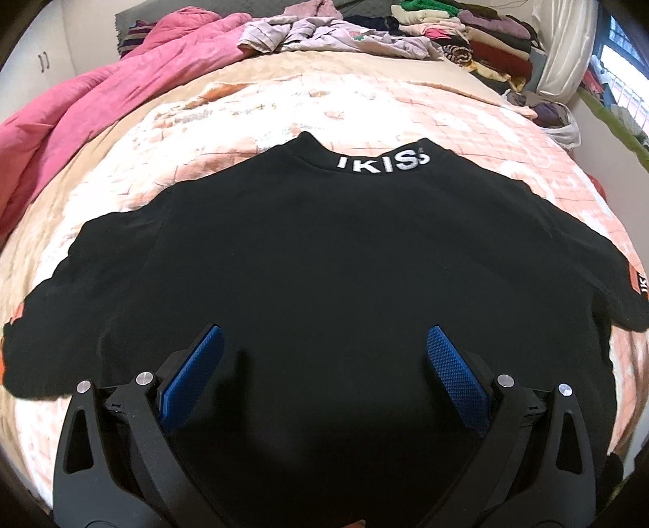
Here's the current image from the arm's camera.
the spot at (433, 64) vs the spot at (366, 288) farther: spot at (433, 64)
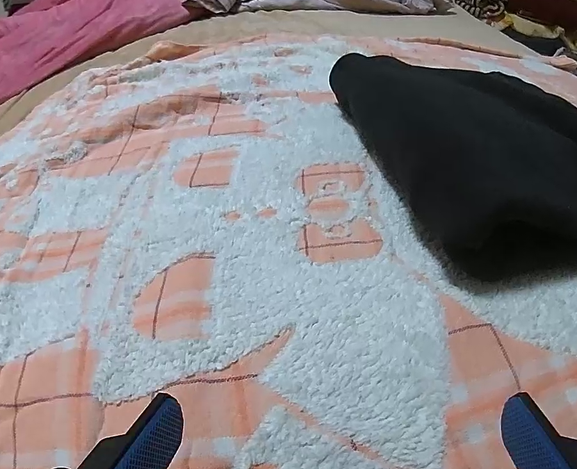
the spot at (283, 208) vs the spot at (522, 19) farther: spot at (522, 19)
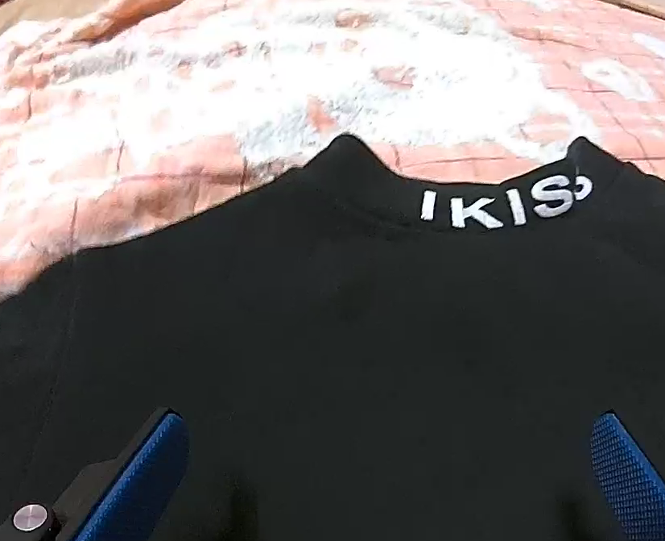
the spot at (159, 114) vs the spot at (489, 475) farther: spot at (159, 114)
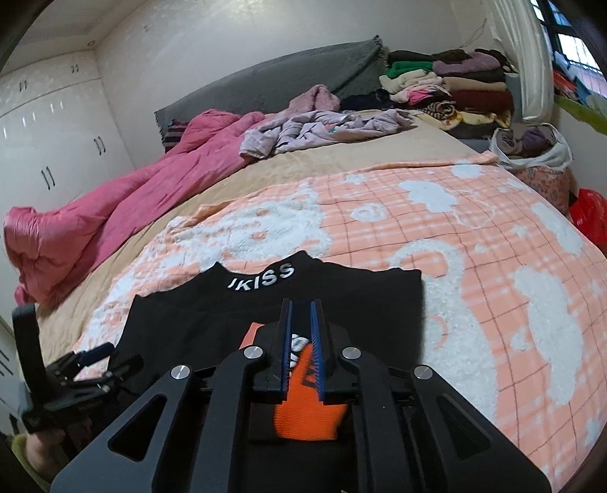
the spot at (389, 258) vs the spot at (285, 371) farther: spot at (389, 258)
